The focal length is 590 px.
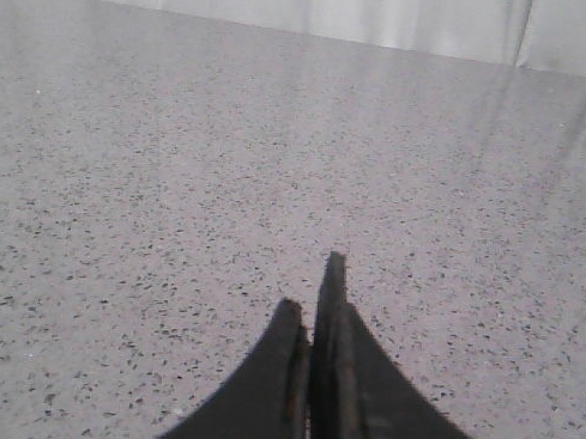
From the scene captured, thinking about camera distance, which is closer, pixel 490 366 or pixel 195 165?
pixel 490 366

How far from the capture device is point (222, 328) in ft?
0.734

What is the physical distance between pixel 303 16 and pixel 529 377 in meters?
0.582

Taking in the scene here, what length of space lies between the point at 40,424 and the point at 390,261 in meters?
0.162

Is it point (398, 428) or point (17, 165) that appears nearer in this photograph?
point (398, 428)

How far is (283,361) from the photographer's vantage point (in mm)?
94

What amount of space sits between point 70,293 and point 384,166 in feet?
0.712

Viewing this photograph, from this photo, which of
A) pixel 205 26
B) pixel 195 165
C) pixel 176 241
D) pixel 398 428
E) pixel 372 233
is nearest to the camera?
pixel 398 428

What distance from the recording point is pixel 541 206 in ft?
1.165

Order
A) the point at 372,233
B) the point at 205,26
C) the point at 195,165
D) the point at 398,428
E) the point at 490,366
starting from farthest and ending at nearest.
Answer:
the point at 205,26 → the point at 195,165 → the point at 372,233 → the point at 490,366 → the point at 398,428

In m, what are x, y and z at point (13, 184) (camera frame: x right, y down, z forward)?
(-0.138, -0.017, 0.300)

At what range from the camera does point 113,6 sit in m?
0.696

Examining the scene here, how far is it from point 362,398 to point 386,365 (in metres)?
0.013

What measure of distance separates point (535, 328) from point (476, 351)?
0.036 meters

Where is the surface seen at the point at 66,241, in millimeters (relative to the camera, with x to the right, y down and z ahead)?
(-98, 9, 263)

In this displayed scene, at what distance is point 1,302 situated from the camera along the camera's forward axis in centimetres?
22.3

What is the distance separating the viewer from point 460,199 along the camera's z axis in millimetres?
351

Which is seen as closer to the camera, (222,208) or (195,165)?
(222,208)

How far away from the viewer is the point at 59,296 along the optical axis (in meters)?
0.230

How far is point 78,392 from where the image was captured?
0.190 meters

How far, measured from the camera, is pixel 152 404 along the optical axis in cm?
18.8

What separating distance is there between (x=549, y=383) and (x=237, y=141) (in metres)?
0.241

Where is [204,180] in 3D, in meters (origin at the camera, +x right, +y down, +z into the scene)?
(-0.049, -0.022, 0.331)
